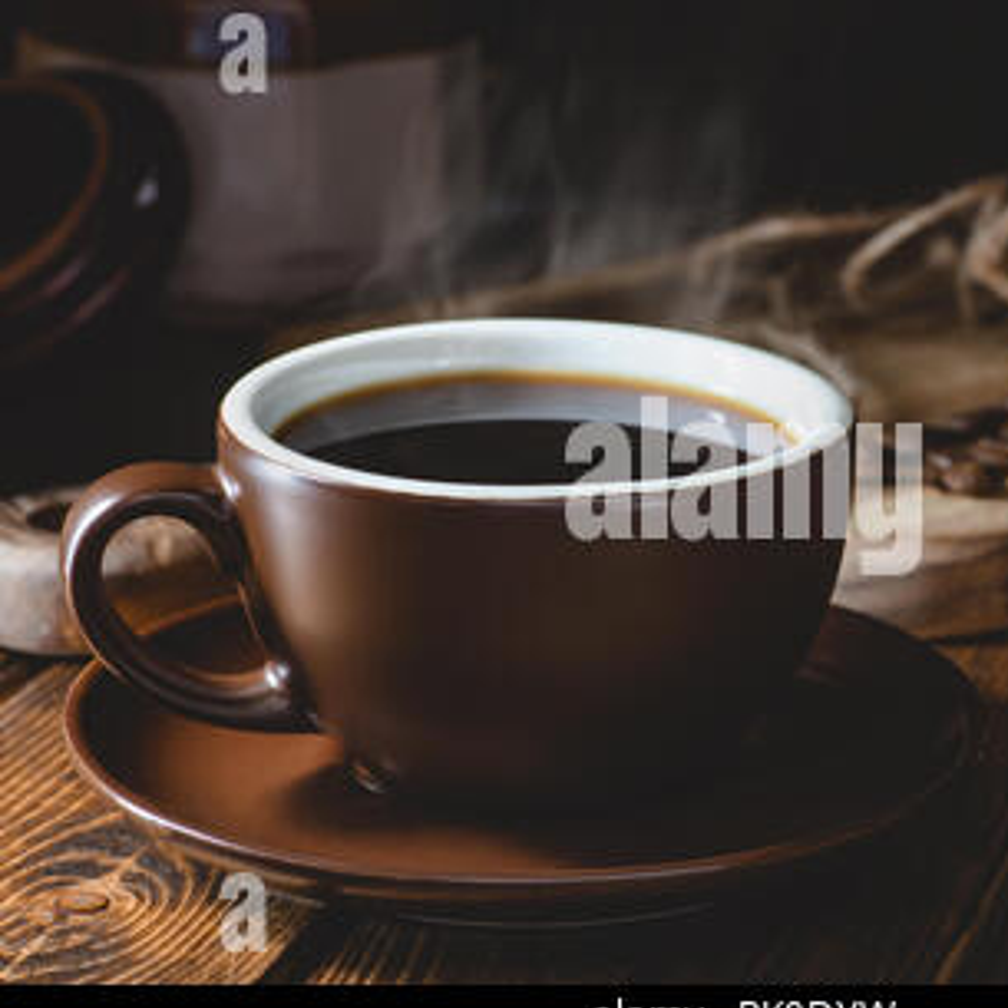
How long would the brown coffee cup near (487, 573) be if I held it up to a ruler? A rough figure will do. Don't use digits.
twelve centimetres

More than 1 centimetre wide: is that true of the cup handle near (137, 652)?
yes

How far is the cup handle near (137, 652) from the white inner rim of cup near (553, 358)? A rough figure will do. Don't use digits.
nine centimetres

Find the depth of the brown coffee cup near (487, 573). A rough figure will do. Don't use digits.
forty-four centimetres

